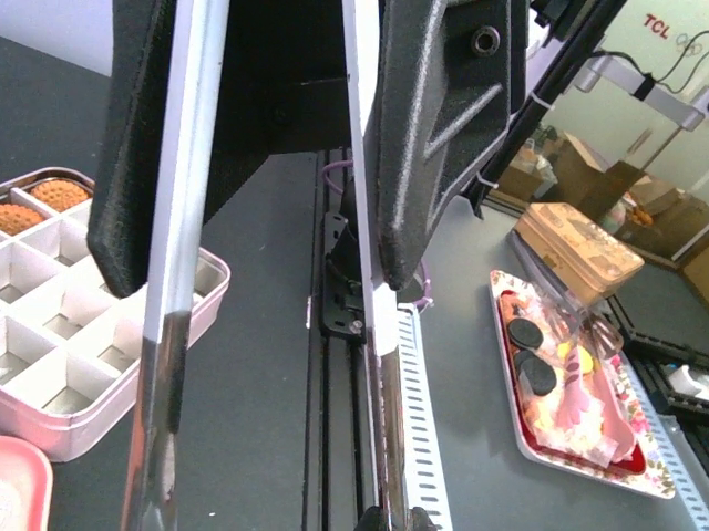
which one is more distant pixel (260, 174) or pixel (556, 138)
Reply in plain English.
Pixel (556, 138) is farther.
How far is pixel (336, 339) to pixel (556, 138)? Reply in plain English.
roughly 301.2 cm
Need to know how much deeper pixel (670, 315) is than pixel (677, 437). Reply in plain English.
It's 189.7 cm farther away.
